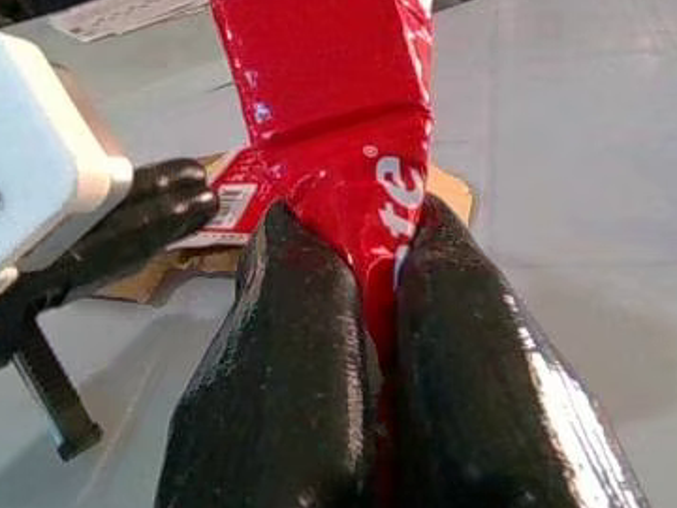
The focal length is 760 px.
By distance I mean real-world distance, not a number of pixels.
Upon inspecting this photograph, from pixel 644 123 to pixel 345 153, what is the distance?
352 mm

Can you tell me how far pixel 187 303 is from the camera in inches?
11.73

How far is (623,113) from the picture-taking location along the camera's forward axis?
0.41 metres

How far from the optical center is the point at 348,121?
3.57 inches

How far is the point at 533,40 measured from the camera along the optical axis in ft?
1.68

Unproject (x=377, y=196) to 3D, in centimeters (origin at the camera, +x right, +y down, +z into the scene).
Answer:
(0.4, -0.7, 8.5)

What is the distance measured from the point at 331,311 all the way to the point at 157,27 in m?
1.37

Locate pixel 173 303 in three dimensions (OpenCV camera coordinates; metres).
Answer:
(-0.065, 0.019, 0.298)

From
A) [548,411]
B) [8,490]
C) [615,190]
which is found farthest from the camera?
[615,190]

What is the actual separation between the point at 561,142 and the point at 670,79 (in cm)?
10.3

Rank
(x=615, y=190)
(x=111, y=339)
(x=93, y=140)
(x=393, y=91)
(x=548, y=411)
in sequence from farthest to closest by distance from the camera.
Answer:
(x=615, y=190) > (x=111, y=339) > (x=93, y=140) > (x=393, y=91) > (x=548, y=411)

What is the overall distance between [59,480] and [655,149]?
302 millimetres

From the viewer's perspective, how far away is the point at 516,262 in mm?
309

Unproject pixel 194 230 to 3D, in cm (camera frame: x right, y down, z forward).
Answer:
(-5.5, -0.9, 28.7)

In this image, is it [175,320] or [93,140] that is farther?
[175,320]

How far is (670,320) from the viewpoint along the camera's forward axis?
0.899ft

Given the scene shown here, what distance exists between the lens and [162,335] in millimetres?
284

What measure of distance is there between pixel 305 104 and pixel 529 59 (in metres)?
0.42

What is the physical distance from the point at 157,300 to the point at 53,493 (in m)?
0.09

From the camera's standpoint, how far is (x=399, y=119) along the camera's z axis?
0.09 m

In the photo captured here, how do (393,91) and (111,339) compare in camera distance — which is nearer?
(393,91)

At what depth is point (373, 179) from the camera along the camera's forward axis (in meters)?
0.09

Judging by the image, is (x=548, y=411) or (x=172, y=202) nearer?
(x=548, y=411)
